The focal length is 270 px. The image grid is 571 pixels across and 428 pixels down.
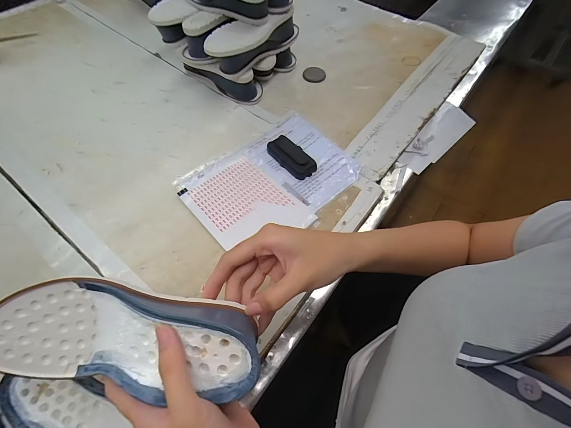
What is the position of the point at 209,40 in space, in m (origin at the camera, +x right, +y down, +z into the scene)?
(-0.150, -0.342, 0.534)

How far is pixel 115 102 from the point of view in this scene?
24.69 inches

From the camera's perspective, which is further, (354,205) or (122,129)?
(122,129)

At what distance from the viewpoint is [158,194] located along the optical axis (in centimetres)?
49.5

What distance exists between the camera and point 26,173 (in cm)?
51.2

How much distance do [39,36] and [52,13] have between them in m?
0.12

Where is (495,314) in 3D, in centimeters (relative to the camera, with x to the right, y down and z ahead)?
(15.2, 7.2, 19.6)

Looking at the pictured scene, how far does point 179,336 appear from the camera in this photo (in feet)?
0.69

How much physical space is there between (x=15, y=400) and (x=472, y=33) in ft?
4.25

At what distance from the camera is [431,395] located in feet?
0.61

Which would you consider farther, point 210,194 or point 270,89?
point 270,89

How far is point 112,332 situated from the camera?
0.23m

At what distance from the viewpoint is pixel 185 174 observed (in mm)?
519

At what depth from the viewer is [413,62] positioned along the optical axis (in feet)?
2.32

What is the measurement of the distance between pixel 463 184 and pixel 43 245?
171.6 cm

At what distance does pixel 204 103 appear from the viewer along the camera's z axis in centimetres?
61.9

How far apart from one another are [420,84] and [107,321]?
0.76 metres

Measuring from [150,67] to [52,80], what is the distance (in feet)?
0.76

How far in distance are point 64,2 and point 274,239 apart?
1136 millimetres

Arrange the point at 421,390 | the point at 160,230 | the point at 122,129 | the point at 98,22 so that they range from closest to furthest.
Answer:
the point at 421,390 < the point at 160,230 < the point at 122,129 < the point at 98,22

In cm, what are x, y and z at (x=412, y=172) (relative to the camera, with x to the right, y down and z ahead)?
(26.4, -8.6, 56.3)

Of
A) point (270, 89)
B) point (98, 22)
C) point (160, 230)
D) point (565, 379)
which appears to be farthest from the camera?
point (98, 22)

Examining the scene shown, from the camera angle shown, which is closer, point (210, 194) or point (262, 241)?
point (262, 241)
